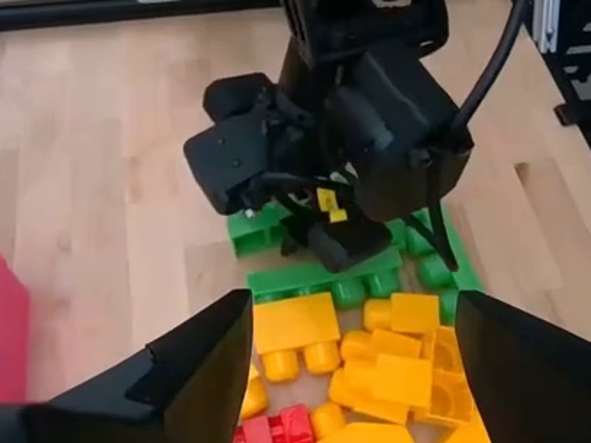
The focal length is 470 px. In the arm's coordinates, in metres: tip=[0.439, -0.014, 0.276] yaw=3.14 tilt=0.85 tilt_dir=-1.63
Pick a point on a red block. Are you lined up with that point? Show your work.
Red block: at (280, 433)
Spot straight below the gripper: (308, 434)
Gap right in the image ≈ -0.019 m
Gap up in the image ≈ 0.000 m
Image right, in the arm's axes = (cos(yaw), sin(yaw)) = (cos(3.14), sin(3.14)) = (-1.000, 0.002)
Image up, in the arm's axes = (-sin(yaw), cos(yaw)) = (-0.002, -1.000)
Move = gap right * image right + gap up * image up = -0.019 * (-1.000, 0.002) + 0.000 * (-0.002, -1.000) = (0.019, 0.000) m
Target = tip + move = (0.439, -0.014) + (0.019, 0.000) = (0.458, -0.014) m
Distance to move = sqrt(0.019^2 + 0.000^2) = 0.019 m
Lined up (within 0.02 m)? 0.019 < 0.02, so yes
